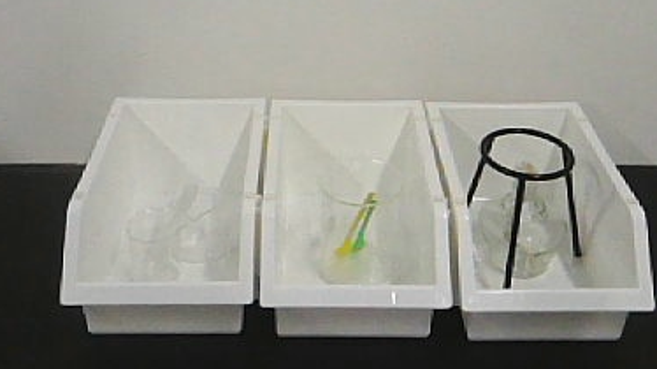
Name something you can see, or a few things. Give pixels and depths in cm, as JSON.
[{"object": "black wire tripod stand", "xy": [570, 150], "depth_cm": 84.6}, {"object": "glassware in left bin", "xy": [157, 245], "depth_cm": 82.4}, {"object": "beaker in middle bin", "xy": [352, 188], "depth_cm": 89.3}, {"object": "glass flask in right bin", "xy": [536, 252], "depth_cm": 81.3}, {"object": "yellow green stirrers", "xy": [353, 243], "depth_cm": 81.6}]
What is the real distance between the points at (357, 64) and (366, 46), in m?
0.022
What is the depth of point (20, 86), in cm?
93.9
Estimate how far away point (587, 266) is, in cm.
80.8
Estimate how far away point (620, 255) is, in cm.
73.0
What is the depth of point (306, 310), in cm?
70.2
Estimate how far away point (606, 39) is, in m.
0.917
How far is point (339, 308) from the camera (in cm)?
70.0
